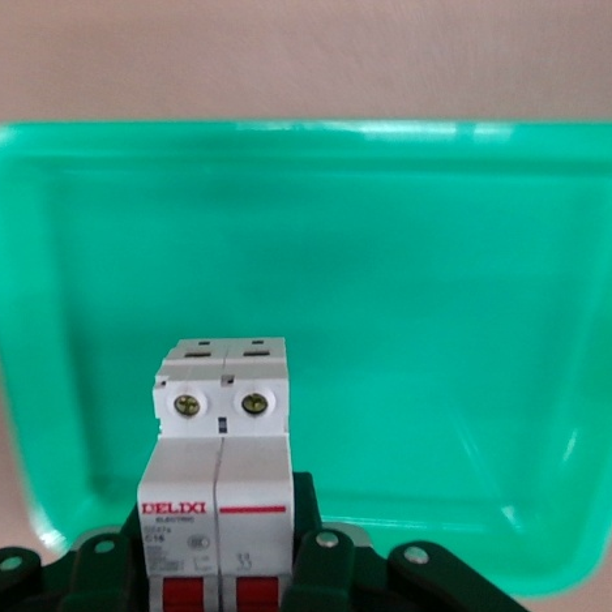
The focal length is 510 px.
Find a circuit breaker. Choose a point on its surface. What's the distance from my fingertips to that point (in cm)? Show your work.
Where the fingertips would meet: pixel (229, 499), depth ≈ 16.4 cm
Circuit breaker: pixel (221, 458), depth ≈ 12.7 cm
Ahead = object depth − fingertip depth = 12.7 − 16.4 = -3.7 cm
Right of the fingertips ≈ 0.0 cm
Down from the fingertips ≈ -2.4 cm
Total distance = √(ahead² + right² + down²) = √((-3.7)² + 0.0² + (-2.4)²) = 4.4 cm
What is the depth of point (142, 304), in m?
0.272
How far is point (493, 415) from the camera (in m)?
0.280
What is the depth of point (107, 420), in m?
0.304
